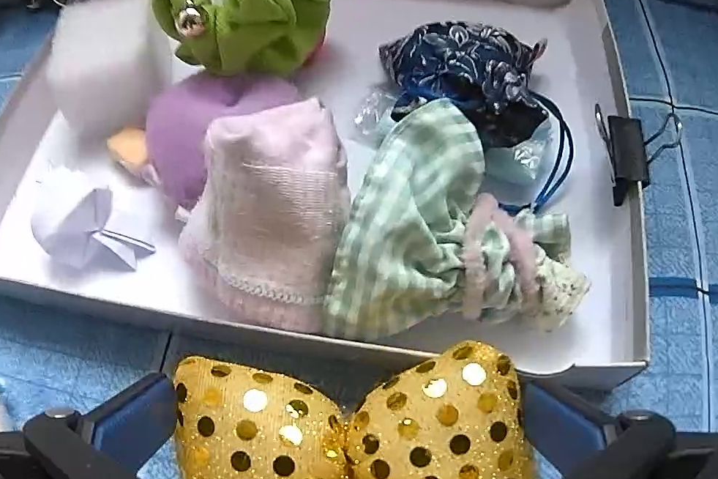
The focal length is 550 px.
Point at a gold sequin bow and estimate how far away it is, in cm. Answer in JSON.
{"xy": [352, 440], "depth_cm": 11.9}
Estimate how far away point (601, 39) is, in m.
0.238
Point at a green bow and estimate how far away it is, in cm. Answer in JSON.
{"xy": [257, 0], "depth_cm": 20.4}
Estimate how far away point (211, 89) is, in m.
0.226
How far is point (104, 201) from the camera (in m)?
0.215
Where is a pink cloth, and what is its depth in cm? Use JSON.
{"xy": [274, 206], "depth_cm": 16.2}
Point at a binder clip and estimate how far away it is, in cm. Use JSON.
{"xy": [629, 156], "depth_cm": 19.4}
